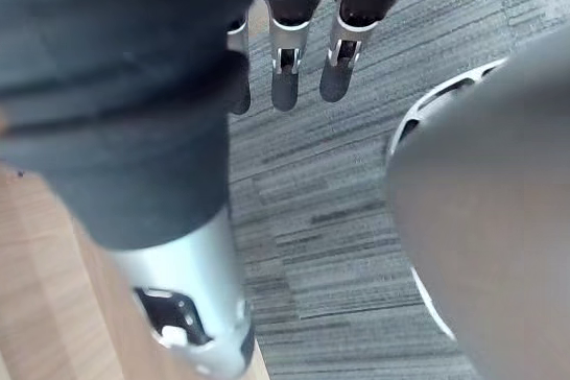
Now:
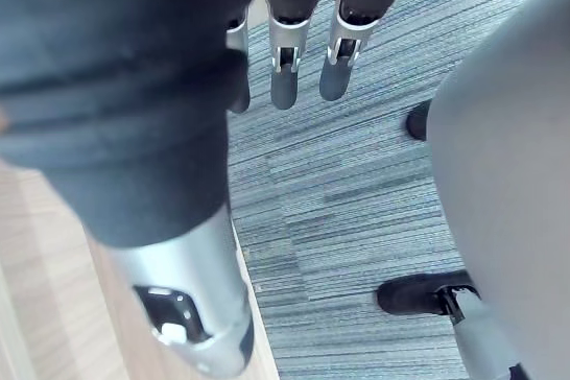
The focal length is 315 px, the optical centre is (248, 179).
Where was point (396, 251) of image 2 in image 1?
[382, 271]
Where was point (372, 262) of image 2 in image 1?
[359, 282]
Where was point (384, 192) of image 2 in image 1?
[369, 214]
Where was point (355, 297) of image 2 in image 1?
[344, 315]
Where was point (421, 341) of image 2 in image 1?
[409, 359]
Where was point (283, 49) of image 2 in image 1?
on the gripper
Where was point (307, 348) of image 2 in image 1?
[299, 364]
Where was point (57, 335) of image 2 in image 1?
[58, 356]
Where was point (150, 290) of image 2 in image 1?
on the gripper
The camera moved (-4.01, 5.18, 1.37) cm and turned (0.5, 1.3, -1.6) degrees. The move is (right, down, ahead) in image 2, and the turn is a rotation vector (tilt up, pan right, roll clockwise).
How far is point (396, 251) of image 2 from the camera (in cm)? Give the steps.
Same point in image 1: (382, 271)
Lens distortion: small
Without the rotation = (382, 271) rotated by (-0.5, -1.3, 1.6) degrees = (371, 277)
Shift in y = 277 - 251 = 26 px
Pixels from centre = 277 - 179 = 98 px
Depth = (focal length × move down - pixels from centre × move ahead) / shift = (315 × 5.18 - 98 × 1.37) / 26 = (1631.7 - 134.26) / 26 = 1497.44 / 26 = 57.6 cm
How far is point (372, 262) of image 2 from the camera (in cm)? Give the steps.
Same point in image 1: (359, 282)
Lens distortion: small
Without the rotation = (359, 282) rotated by (-0.5, -1.3, 1.6) degrees = (348, 287)
Shift in y = 287 - 262 = 25 px
Pixels from centre = 287 - 179 = 108 px
Depth = (focal length × move down - pixels from centre × move ahead) / shift = (315 × 5.18 - 108 × 1.37) / 25 = (1631.7 - 147.96) / 25 = 1483.74 / 25 = 59.3 cm
